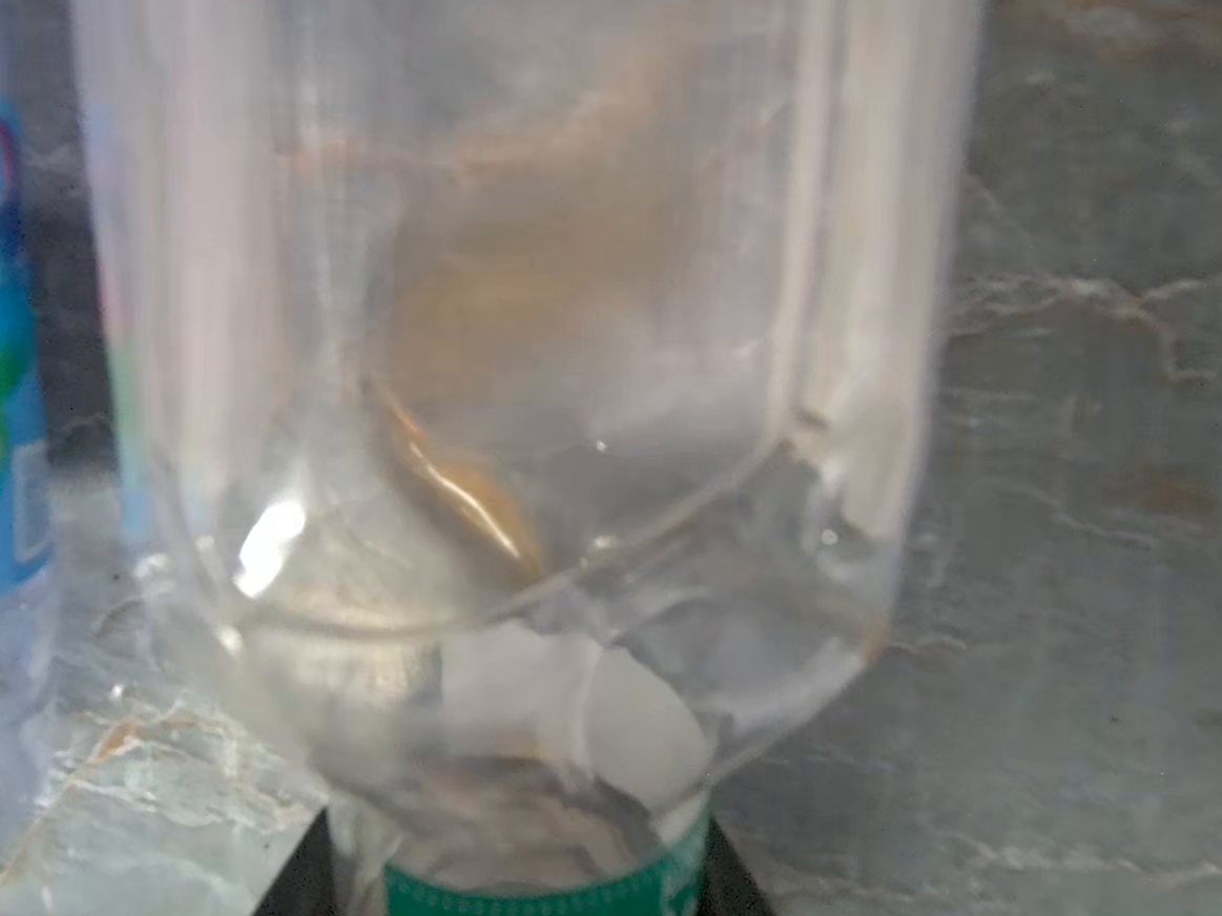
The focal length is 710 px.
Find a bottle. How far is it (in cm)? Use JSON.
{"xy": [527, 107], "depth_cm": 9.2}
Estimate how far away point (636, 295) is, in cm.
9.3
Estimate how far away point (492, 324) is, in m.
0.097
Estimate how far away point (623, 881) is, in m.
0.065
